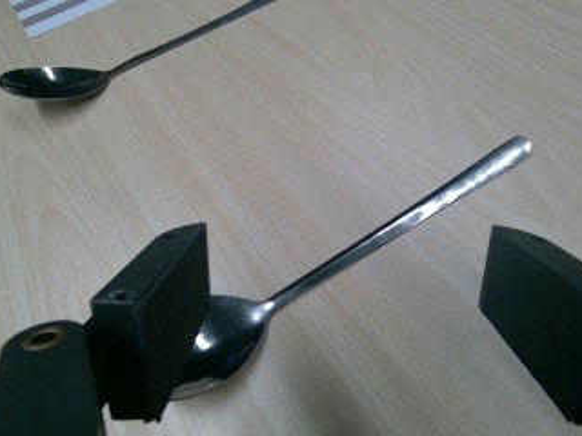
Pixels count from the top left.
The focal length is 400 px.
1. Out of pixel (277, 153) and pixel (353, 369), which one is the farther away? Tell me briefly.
Pixel (277, 153), by depth.
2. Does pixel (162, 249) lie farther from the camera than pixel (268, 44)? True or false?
false
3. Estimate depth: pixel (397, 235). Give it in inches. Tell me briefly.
About 6.2 in from the camera.
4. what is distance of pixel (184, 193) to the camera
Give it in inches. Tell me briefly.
Close to 7.1 in.
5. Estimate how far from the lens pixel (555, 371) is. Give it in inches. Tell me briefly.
Looks like 2.9 in.
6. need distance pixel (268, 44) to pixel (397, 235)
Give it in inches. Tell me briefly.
Roughly 5.5 in.
